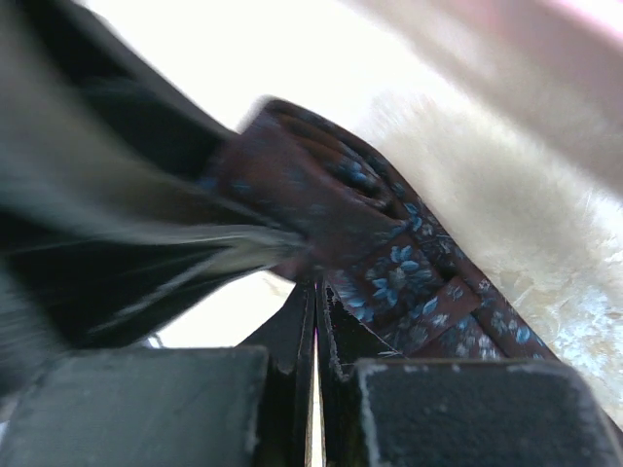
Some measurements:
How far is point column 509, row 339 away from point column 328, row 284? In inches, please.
2.7in
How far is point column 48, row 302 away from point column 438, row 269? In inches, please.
4.9in
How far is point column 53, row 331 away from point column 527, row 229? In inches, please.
5.8in
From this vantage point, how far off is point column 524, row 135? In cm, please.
13.8cm
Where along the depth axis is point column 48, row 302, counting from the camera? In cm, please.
8.2cm
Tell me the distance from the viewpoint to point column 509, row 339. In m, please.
0.138m
